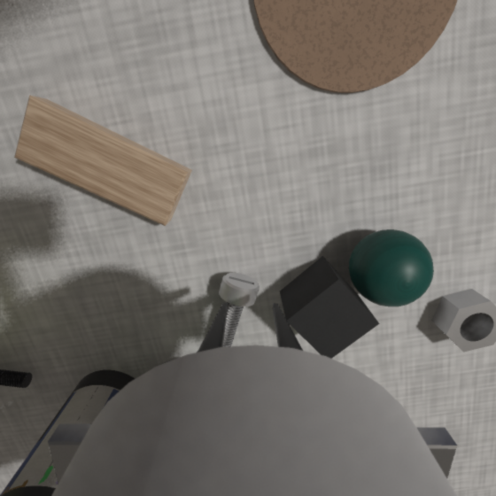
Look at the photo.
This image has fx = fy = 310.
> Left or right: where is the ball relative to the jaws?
right
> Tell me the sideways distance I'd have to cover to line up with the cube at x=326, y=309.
right: 4.1 cm
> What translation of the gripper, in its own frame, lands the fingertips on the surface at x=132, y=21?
left: 5.8 cm, then up: 13.5 cm, then forward: 4.2 cm
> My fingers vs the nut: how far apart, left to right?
right: 14.6 cm
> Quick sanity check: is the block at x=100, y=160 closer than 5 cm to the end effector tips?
no
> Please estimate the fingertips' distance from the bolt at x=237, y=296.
approximately 2.1 cm
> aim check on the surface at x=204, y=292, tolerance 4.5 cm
yes
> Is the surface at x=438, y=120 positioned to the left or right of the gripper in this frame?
right
